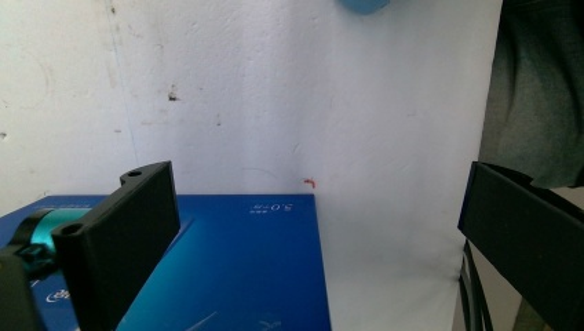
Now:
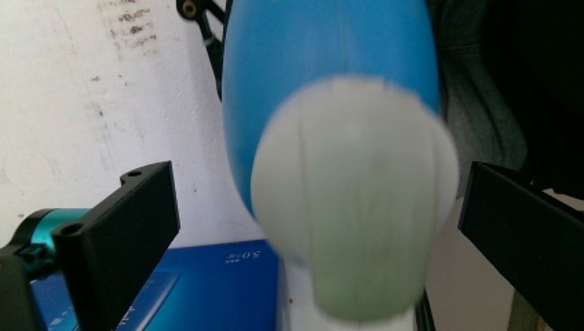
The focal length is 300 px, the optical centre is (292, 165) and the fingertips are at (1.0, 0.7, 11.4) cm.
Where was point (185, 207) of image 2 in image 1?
[204, 144]
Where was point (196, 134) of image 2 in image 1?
[229, 50]
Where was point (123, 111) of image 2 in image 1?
[141, 10]
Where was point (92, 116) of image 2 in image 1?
[102, 13]
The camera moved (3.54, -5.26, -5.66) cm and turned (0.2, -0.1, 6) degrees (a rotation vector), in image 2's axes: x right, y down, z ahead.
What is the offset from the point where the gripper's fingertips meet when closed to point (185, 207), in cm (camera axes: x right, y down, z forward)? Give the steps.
In image 1: (204, 144)
Lens distortion: small
With the camera's turn undone = (204, 144) rotated by (-0.2, 0.1, -6) degrees = (203, 154)
Disparity in y = 154 - 207 = -53 px
Pixels from centre = 154 - 165 = -11 px
Depth = (focal length * move down - pixels from centre * move ahead) / disparity = (300 * (-5.26) - (-11) * (-5.66)) / (-53) = (-1578 - 62.26) / (-53) = -1640.26 / (-53) = 30.9 cm
Right of the camera = (x - centre x) * depth / focal length = (185 - 292) * 30.9 / 300 = -11.0 cm
Down from the camera = (y - centre y) * depth / focal length = (207 - 165) * 30.9 / 300 = 4.3 cm
Offset = (right, down, depth) - fingertips = (-11.0, 4.3, 30.9) - (1.0, 0.7, 11.4) = (-12.0, 3.6, 19.5) cm
Is that point where the fingertips would close? no
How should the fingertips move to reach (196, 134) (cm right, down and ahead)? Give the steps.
In image 1: (229, 50)
Lens distortion: small
With the camera's turn undone = (229, 50) rotated by (-0.2, 0.1, -6) degrees = (218, 58)
Disparity in y = 58 - 134 = -76 px
Pixels from centre = 58 - 165 = -107 px
Depth = (focal length * move down - pixels from centre * move ahead) / disparity = (300 * (-5.26) - (-107) * (-5.66)) / (-76) = (-1578 - 605.62) / (-76) = -2183.62 / (-76) = 28.7 cm
Right of the camera = (x - centre x) * depth / focal length = (196 - 292) * 28.7 / 300 = -9.2 cm
Down from the camera = (y - centre y) * depth / focal length = (134 - 165) * 28.7 / 300 = -3.0 cm
Offset = (right, down, depth) - fingertips = (-9.2, -3.0, 28.7) - (1.0, 0.7, 11.4) = (-10.2, -3.7, 17.3) cm
Is that point where the fingertips would close? no
